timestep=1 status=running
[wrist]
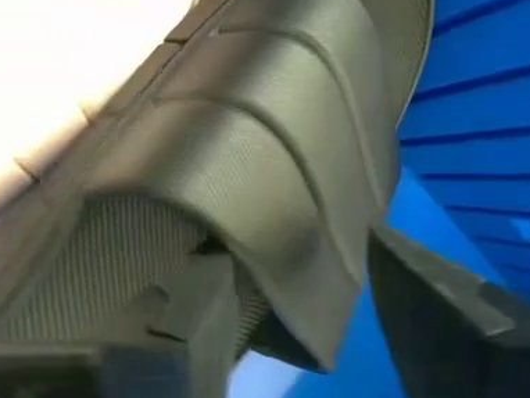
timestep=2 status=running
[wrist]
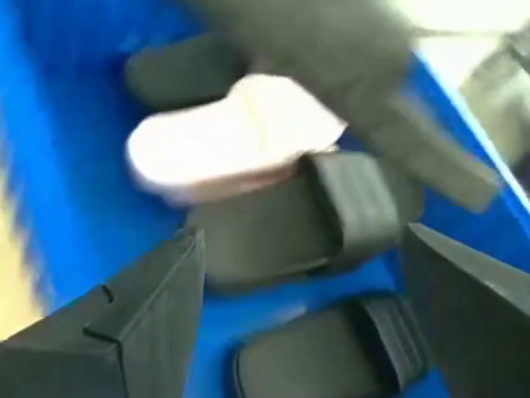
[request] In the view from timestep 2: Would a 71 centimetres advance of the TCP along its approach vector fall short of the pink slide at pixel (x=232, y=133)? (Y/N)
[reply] N
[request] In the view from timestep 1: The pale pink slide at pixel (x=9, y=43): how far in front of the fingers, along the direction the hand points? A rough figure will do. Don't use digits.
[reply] Five centimetres
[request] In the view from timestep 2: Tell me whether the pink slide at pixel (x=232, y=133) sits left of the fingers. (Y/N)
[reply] Y
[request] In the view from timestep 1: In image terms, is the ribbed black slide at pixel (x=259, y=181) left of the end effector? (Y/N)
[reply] Y
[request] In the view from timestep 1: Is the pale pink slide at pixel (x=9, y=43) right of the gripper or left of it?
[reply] Left
